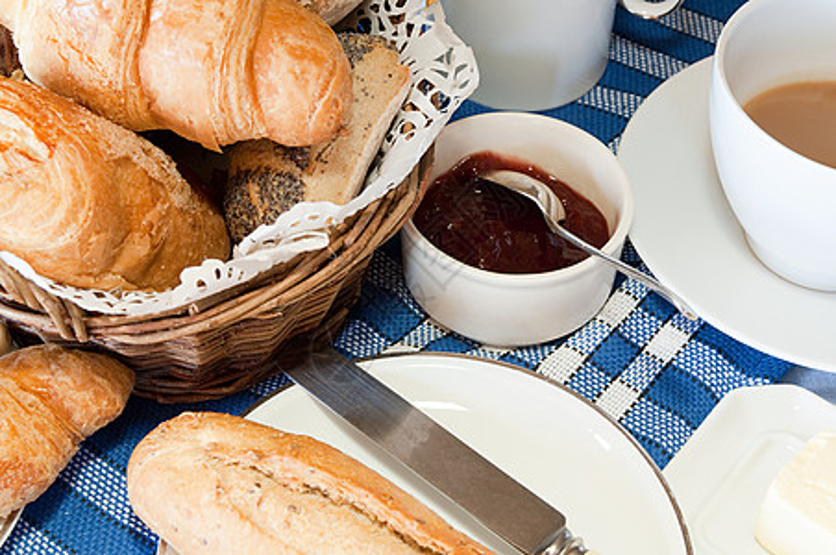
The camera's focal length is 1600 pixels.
> How much is the width of the small white bowl at (x=522, y=291)?
Just about 0.090 meters.
> distance from camera to the small white bowl at (x=522, y=291)?
Roughly 0.596 meters from the viewpoint.
> What's the distance to the metal spoon from the camera position?
Maybe 0.628 meters.
> What's the camera's distance to the red jam?
It's roughly 0.625 meters from the lens.
> From the image, estimate how long the red jam really is.
Around 0.074 meters long.
> How far apart, point to point, are the red jam at (x=504, y=219) and the small white bowl at (x=522, y=291)?
They're about 0.041 meters apart.
